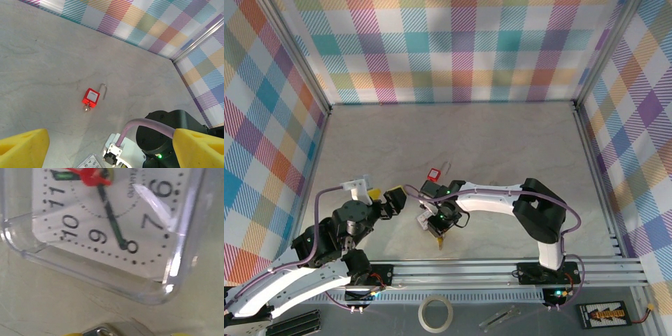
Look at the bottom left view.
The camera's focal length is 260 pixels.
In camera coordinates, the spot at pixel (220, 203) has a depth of 0.083 m.
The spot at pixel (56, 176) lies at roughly 0.074 m from the camera.
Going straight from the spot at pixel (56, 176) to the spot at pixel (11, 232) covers 0.050 m.
